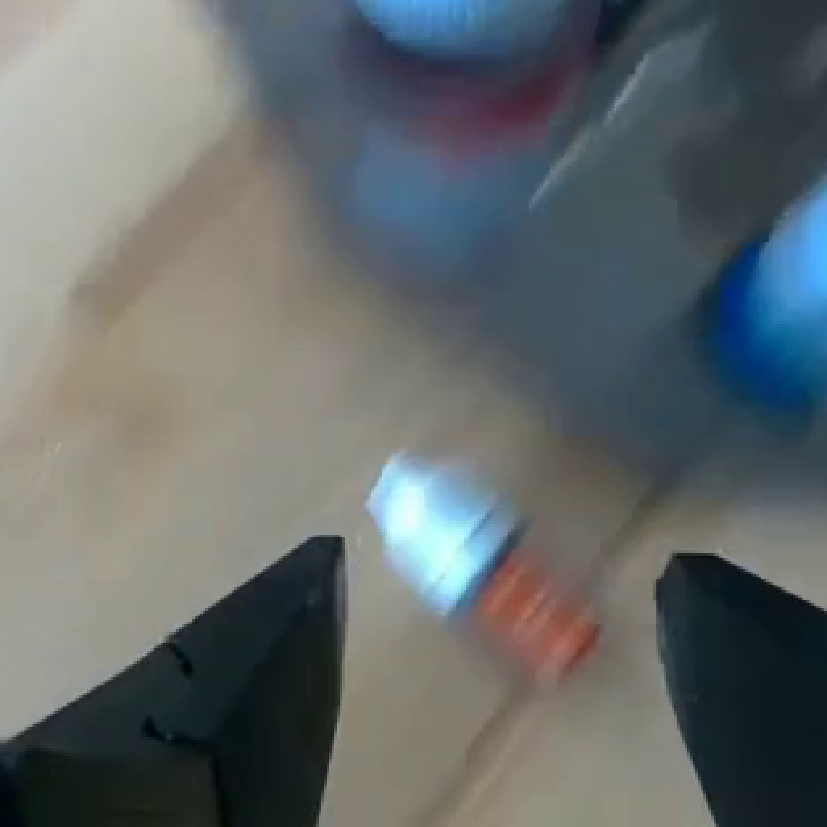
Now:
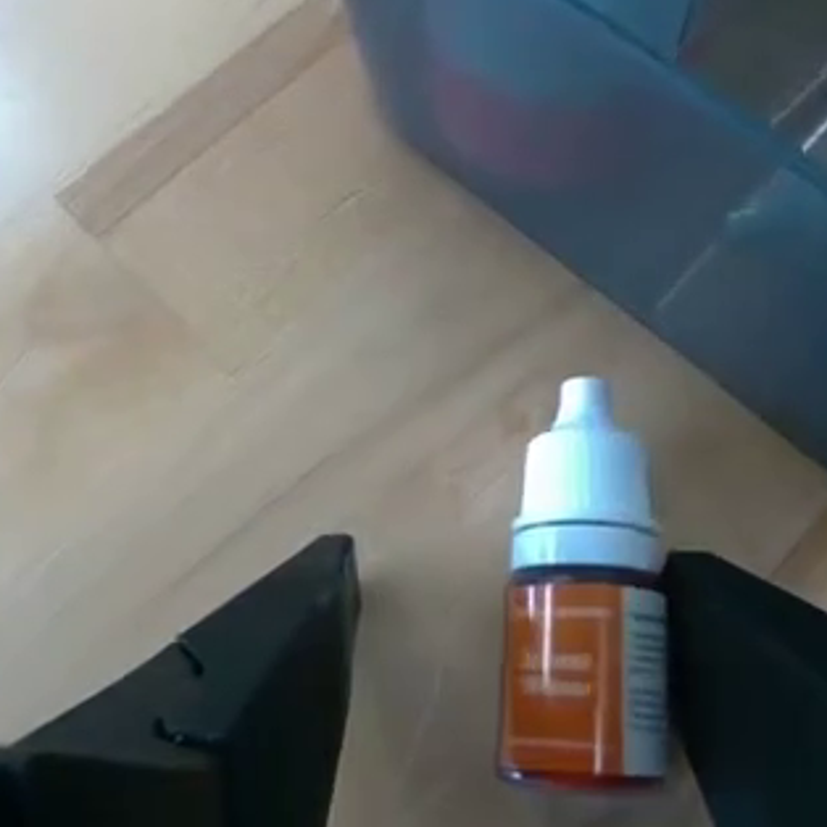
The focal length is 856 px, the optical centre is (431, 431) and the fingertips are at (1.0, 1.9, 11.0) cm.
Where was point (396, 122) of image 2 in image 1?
[331, 234]
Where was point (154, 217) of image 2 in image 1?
[146, 311]
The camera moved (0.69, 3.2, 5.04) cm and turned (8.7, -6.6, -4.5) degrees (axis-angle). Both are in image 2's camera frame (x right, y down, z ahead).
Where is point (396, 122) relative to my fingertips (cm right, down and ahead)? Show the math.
Same point in image 1: (331, 234)
Lens distortion: small
With the camera's turn undone = (331, 234) rotated by (-8.7, 6.6, 4.5) degrees = (442, 365)
Parallax in y = 365 - 122 = 243 px
Pixels from centre = 365 - 431 = -66 px
Depth = (focal length · move down - pixels from centre · move ahead) / parallax = (856 · 3.2 - (-66) · 5.04) / 243 = (2739.2 - (-332.64)) / 243 = 3071.84 / 243 = 12.6 cm
Right of the camera = (x - centre x) · depth / focal length = (396 - 431) · 12.6 / 856 = -0.5 cm
Down from the camera = (y - centre y) · depth / focal length = (122 - 431) · 12.6 / 856 = -4.5 cm
From the fingertips = (right, down, depth) - fingertips = (-0.5, -4.5, 12.6) - (1.0, 1.9, 11.0) = (-1.5, -6.4, 1.6) cm
Would closing now pinch that exact spot? no
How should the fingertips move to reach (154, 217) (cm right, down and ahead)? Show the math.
Same point in image 1: (146, 311)
Lens distortion: small
With the camera's turn undone = (146, 311) rotated by (-8.7, 6.6, 4.5) degrees = (259, 426)
Parallax in y = 426 - 217 = 209 px
Pixels from centre = 426 - 431 = -5 px
Depth = (focal length · move down - pixels from centre · move ahead) / parallax = (856 · 3.2 - (-5) · 5.04) / 209 = (2739.2 - (-25.2)) / 209 = 2764.4 / 209 = 13.2 cm
Right of the camera = (x - centre x) · depth / focal length = (154 - 431) · 13.2 / 856 = -4.3 cm
Down from the camera = (y - centre y) · depth / focal length = (217 - 431) · 13.2 / 856 = -3.3 cm
From the fingertips = (right, down, depth) - fingertips = (-4.3, -3.3, 13.2) - (1.0, 1.9, 11.0) = (-5.3, -5.2, 2.2) cm
Would closing now pinch that exact spot? no
